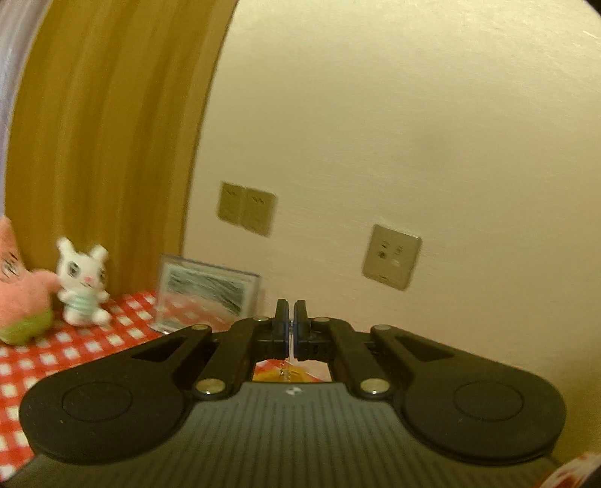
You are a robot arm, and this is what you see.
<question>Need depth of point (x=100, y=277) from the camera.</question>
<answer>It's about 50 centimeters away.</answer>
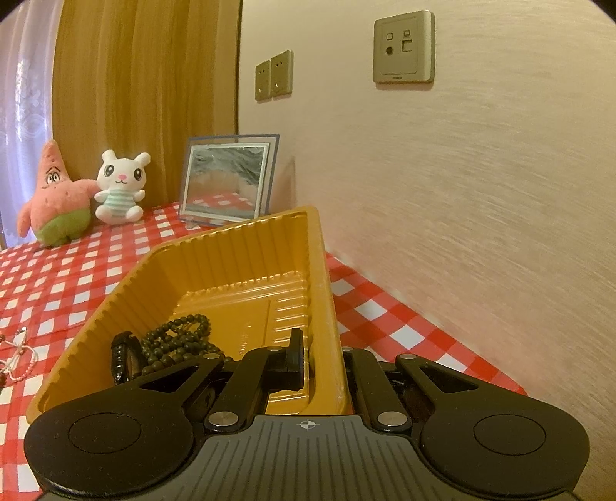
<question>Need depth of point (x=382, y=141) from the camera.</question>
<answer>It's about 30 centimeters away.</answer>
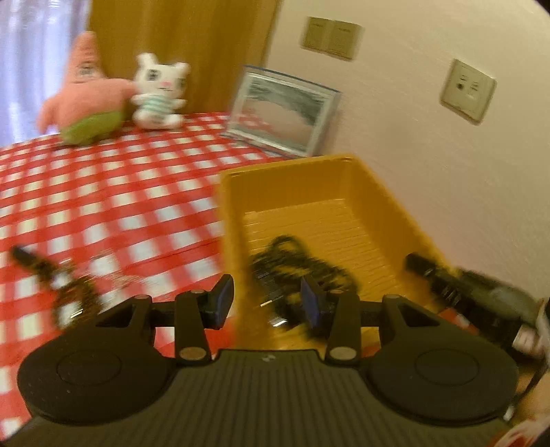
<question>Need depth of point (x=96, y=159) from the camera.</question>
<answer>It's about 39 centimeters away.</answer>
